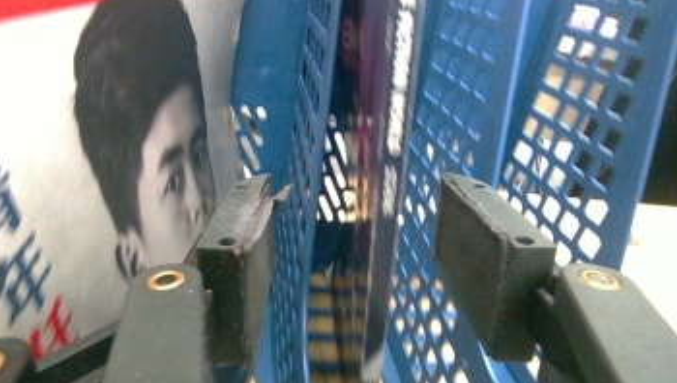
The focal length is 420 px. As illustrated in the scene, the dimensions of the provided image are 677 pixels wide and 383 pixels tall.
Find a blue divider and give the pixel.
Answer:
[291, 146]

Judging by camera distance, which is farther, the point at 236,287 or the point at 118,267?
the point at 118,267

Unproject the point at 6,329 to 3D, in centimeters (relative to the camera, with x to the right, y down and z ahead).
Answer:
(-7.1, 3.0, 8.6)

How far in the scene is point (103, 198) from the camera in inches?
4.94

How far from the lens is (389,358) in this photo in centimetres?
29.0

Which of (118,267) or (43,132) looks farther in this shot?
(118,267)

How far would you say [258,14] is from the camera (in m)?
0.248

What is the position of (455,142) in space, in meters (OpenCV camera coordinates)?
(0.064, -0.027, 0.234)

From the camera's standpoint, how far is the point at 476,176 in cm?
20.8

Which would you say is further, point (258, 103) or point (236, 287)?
point (258, 103)

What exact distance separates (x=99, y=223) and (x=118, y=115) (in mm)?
37

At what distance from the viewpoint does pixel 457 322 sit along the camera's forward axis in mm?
214

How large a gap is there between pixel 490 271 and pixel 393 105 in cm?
4.1

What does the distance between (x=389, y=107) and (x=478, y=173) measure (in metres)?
0.126

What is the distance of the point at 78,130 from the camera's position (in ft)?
0.375

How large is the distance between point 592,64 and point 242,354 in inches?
10.30

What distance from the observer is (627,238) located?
223 millimetres

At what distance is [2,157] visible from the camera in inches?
3.44
